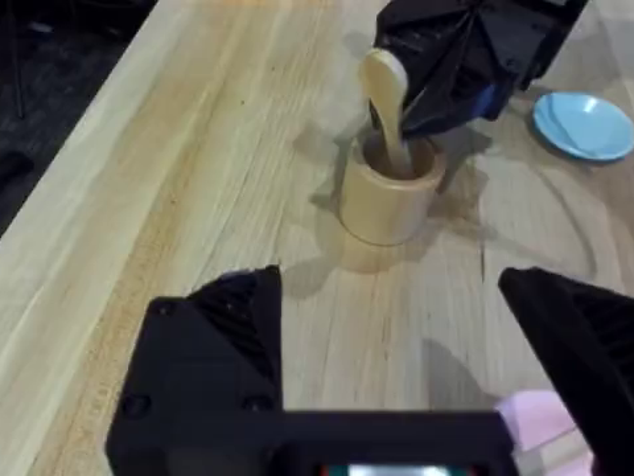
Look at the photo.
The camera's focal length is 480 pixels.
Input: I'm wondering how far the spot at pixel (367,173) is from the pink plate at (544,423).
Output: 16.4 cm.
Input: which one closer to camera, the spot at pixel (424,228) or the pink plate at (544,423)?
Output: The pink plate at (544,423).
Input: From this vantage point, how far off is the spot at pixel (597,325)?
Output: 14.2 cm.
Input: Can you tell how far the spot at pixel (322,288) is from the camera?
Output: 30.3 cm.
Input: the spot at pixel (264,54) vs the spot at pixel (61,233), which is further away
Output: The spot at pixel (264,54).
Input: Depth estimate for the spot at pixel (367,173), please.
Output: 28.8 cm.
